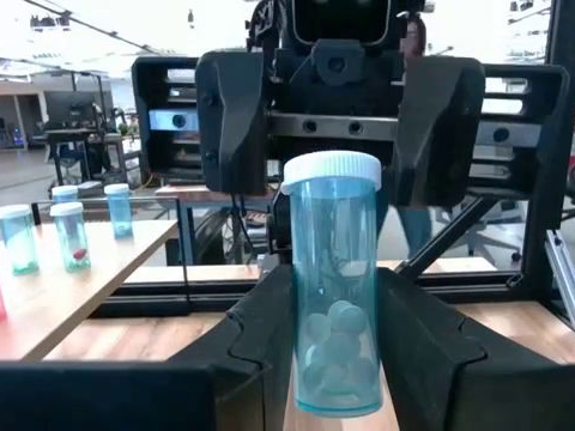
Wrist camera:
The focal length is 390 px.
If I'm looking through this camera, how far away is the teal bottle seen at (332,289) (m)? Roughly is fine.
0.10
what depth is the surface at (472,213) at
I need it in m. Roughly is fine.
0.53
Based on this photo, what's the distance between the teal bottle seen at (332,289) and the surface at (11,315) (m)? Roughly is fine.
0.30
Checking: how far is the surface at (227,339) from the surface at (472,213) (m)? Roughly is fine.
0.54
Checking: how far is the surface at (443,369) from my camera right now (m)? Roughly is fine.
0.06
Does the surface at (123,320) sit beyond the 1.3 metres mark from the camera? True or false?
false
